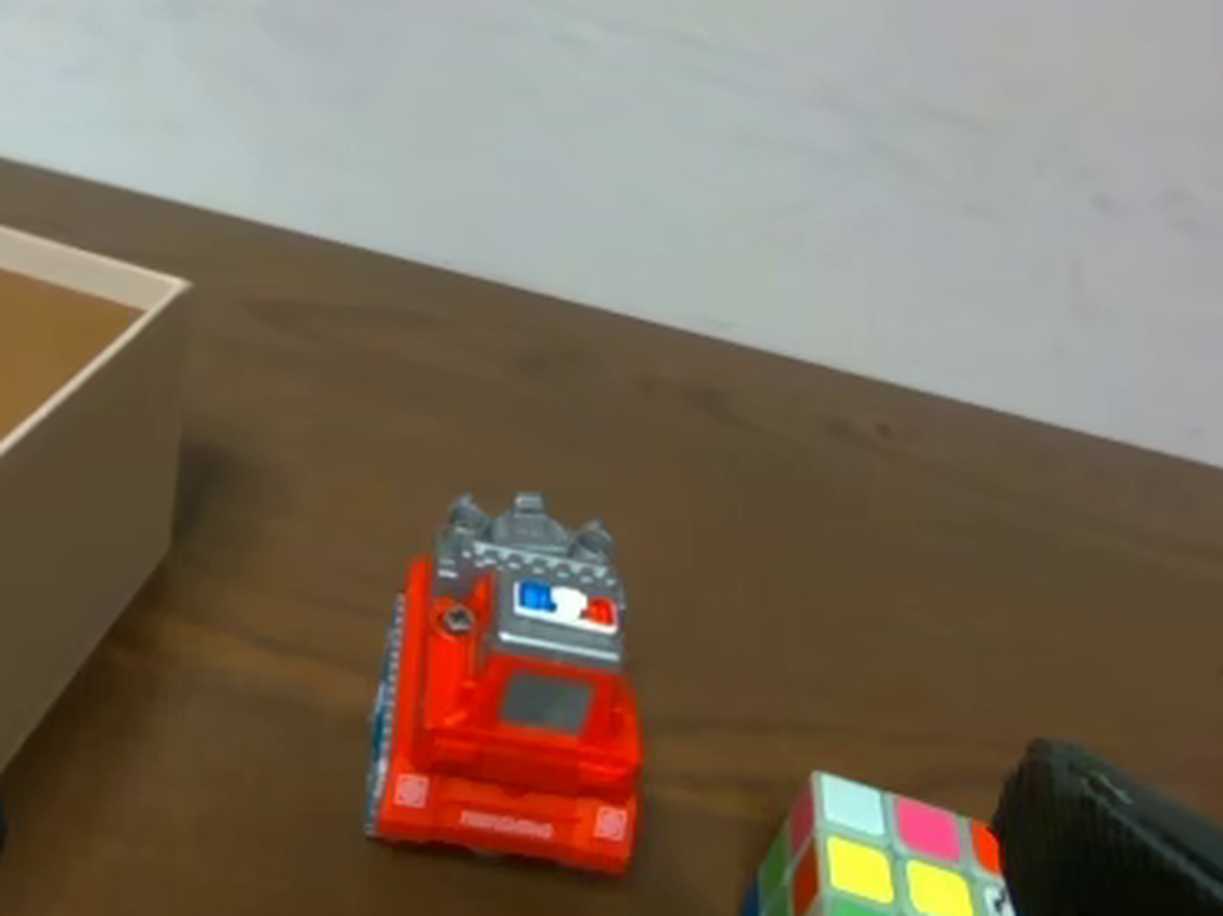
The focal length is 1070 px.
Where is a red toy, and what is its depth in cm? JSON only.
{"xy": [509, 752], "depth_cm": 26.6}
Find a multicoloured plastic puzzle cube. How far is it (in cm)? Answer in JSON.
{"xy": [875, 914], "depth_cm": 22.7}
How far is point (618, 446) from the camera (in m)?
0.492
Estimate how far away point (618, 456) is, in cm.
48.3
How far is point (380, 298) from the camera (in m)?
0.565
